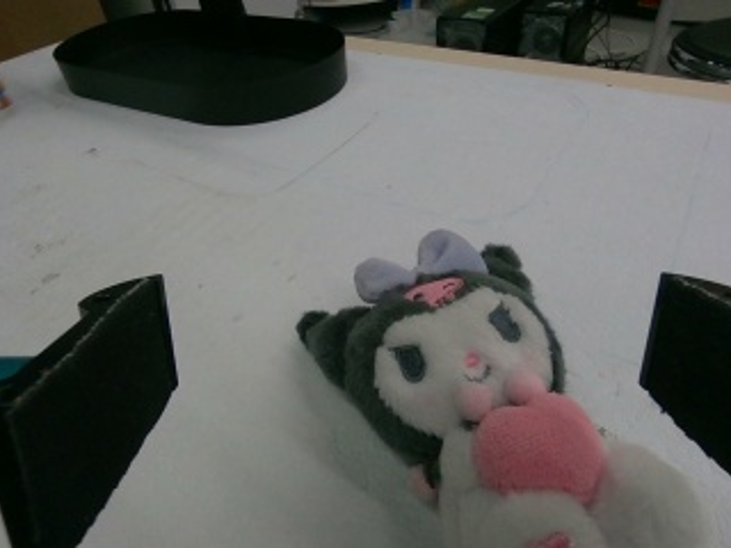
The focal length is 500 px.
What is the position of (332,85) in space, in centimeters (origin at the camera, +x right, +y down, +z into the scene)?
(-2.6, -14.6, 38.2)

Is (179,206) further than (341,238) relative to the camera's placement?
Yes

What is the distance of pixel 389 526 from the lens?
5.88 inches

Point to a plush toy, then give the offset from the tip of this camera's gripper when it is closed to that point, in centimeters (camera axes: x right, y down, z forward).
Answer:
(464,352), offset (2.0, 1.5, 2.0)

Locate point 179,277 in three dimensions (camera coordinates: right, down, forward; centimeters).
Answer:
(-9.2, 0.2, 24.2)

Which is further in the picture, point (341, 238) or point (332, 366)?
point (341, 238)

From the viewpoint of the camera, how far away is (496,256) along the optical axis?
19.8 cm

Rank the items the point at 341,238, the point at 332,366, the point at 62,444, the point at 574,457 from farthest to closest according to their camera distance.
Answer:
the point at 341,238 → the point at 332,366 → the point at 574,457 → the point at 62,444

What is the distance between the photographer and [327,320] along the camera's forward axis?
0.591ft

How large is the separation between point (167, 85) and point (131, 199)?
0.115m

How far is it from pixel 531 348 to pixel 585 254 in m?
0.116

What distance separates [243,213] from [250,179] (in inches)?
1.48

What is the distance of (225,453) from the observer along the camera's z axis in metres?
0.171

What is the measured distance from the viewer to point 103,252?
263 millimetres

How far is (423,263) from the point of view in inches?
6.78

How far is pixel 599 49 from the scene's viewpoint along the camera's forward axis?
1.899 m

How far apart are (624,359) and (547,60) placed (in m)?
1.621

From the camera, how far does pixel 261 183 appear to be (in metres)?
0.302
